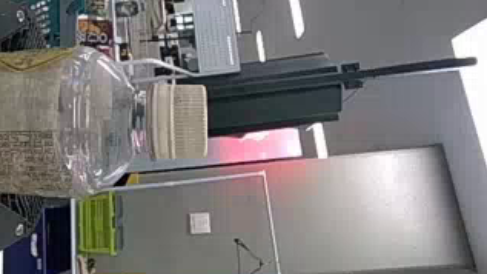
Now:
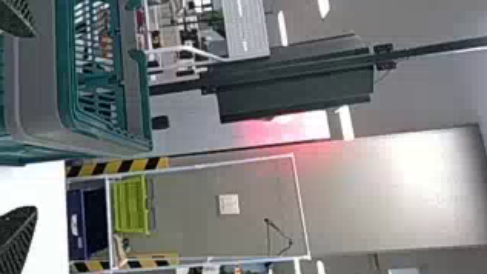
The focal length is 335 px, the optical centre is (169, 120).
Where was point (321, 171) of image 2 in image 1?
[293, 190]
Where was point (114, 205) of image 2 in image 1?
[79, 223]
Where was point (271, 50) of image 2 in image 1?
[241, 66]
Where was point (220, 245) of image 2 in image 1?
[191, 267]
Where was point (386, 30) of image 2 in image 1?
[356, 51]
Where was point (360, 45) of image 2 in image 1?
[328, 64]
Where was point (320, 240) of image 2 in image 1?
[295, 260]
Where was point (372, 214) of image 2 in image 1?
[343, 234]
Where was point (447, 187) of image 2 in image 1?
[415, 206]
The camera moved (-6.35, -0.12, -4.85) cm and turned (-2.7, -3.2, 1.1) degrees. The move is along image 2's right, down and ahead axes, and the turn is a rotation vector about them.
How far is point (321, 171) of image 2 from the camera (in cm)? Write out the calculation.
Match in image 1: (293, 190)
Lens distortion: small
With the camera's turn undone = (293, 190) rotated by (2.7, 3.2, -1.1) degrees = (315, 172)
Parallax in x = 315 − 321 = -6 px, too small to triangulate
Depth by eye ≈ 210.8 cm
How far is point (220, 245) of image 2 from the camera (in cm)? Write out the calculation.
Match in image 1: (191, 267)
Lens distortion: small
With the camera's turn undone = (191, 267) rotated by (2.7, 3.2, -1.1) degrees = (212, 249)
Parallax in x = 212 − 220 = -8 px, too small to triangulate
Depth by eye ≈ 214.2 cm
